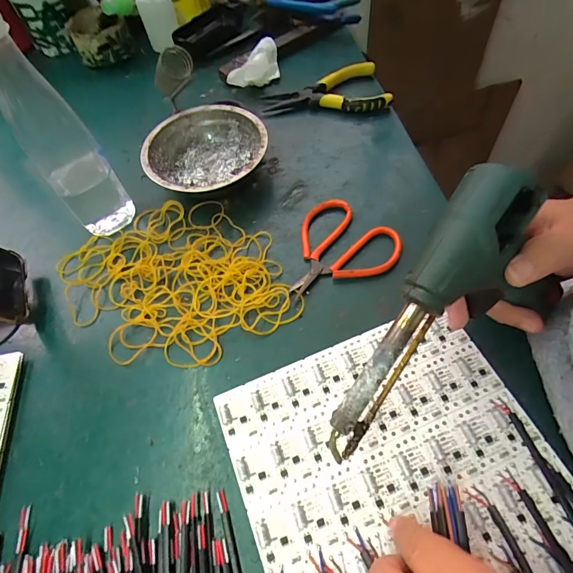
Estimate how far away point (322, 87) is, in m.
0.41
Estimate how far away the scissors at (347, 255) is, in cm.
34.1
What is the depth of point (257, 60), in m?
0.43
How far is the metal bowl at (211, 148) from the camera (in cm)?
38.6
